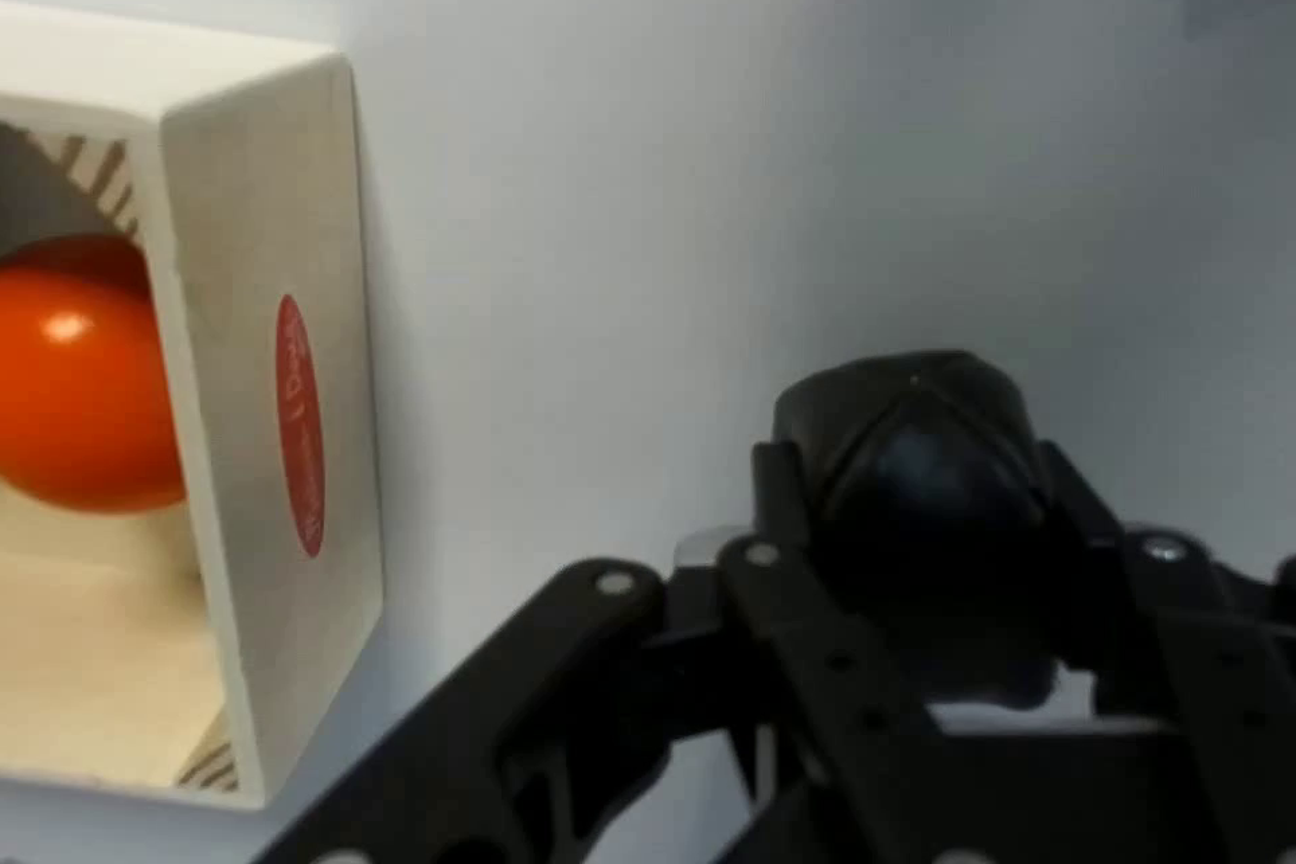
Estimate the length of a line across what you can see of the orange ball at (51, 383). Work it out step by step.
Real size: about 4.7 cm
Opposite edges: (29, 244), (71, 510)
Size in pixels = sqrt((71 - 29)^2 + (510 - 244)^2) = 269 px
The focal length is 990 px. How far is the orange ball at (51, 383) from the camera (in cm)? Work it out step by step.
Depth = focal length * real size / size in pixels = 990 * 4.7 / 269 = 17.3 cm
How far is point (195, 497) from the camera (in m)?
0.157
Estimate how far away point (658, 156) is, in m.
0.189
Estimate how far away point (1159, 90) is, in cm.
17.7
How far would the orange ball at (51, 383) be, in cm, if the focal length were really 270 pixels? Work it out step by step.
Depth = focal length * real size / size in pixels = 270 * 4.7 / 269 = 4.7 cm
